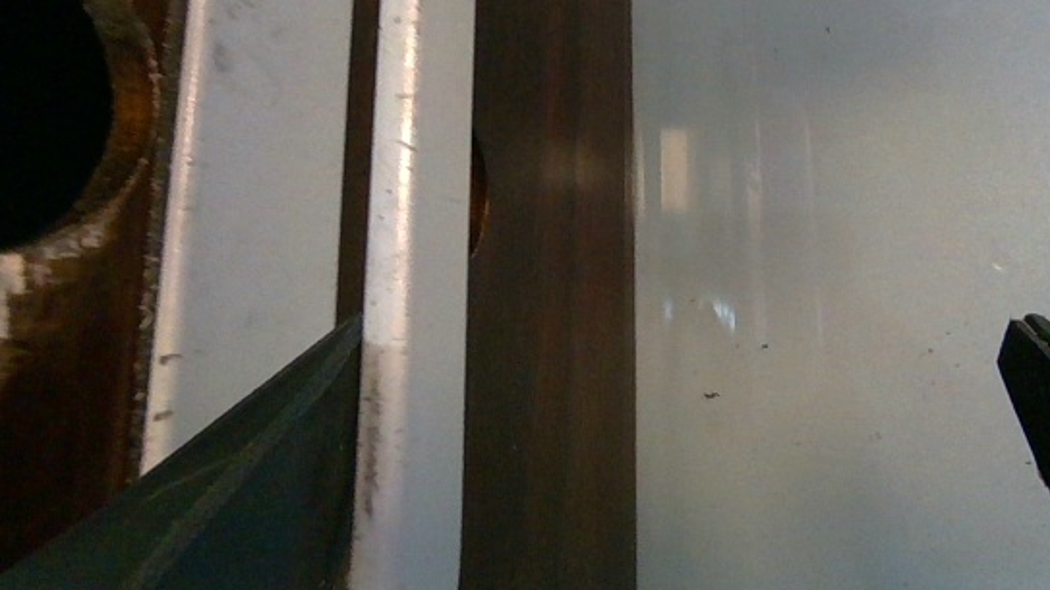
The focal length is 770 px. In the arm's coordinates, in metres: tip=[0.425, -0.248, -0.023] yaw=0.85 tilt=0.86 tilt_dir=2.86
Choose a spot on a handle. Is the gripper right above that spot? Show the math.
Handle: at (416, 93)
Going straight down, the gripper lands at: (860, 359)
Offset right in the image ≈ -0.028 m
Offset up in the image ≈ 0.030 m
Image right, in the arm's axes = (cos(yaw), sin(yaw)) = (cos(0.85), sin(0.85)) = (0.660, 0.751)
Image up, in the arm's axes = (-sin(yaw), cos(yaw)) = (-0.751, 0.660)
Move = offset right × image right + offset up × image up = -0.028 × (0.660, 0.751) + 0.030 × (-0.751, 0.660) = (-0.041, -0.001) m
Target = tip + move = (0.425, -0.248) + (-0.041, -0.001) = (0.384, -0.249) m
Distance to move = √((-0.041)² + (-0.001)²) = 0.041 m
Lined up (within 0.02 m)? 0.041 ≥ 0.02, so no
